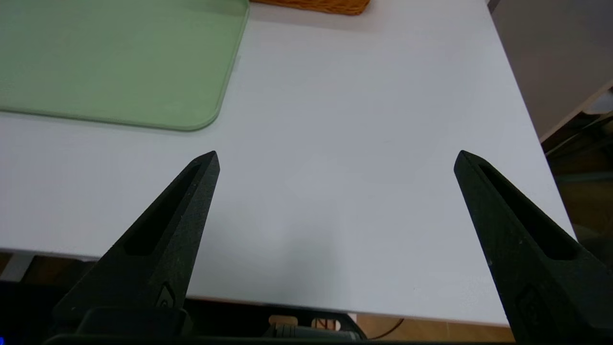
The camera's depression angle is 59 deg.
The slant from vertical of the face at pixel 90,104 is 89 deg.
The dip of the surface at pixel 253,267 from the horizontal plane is 0 deg.
